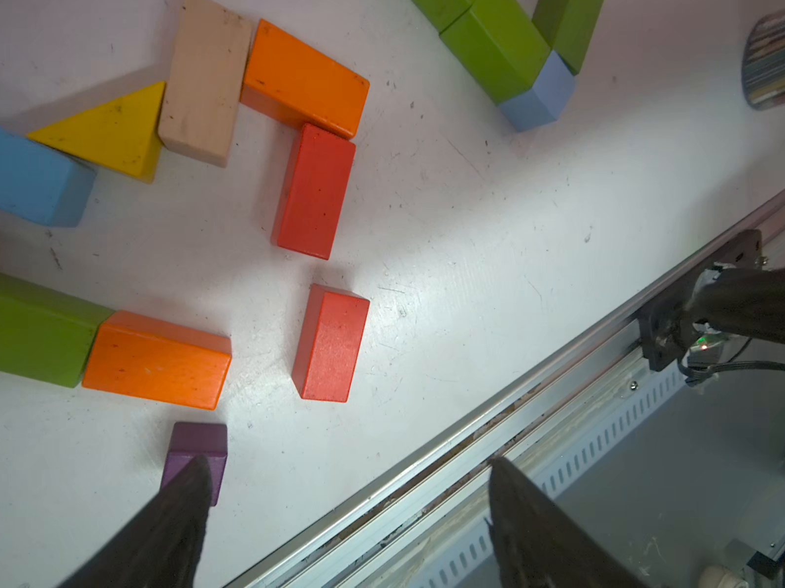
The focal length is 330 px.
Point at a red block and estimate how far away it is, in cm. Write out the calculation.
Location: (335, 318)
Opposite edges: (316, 399), (341, 290)
Span in pixels = sqrt((341 - 316)**2 + (399 - 290)**2) = 112 px
True span ~ 6.1 cm
Distance from the camera = focal length * true span / span in pixels = 330 * 6.1 / 112 = 18.0 cm
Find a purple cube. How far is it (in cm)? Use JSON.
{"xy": [197, 439], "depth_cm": 18.1}
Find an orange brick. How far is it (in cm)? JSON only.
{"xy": [154, 359], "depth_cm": 15.7}
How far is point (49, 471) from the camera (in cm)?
17.4
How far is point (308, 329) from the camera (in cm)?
19.7
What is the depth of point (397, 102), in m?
0.212
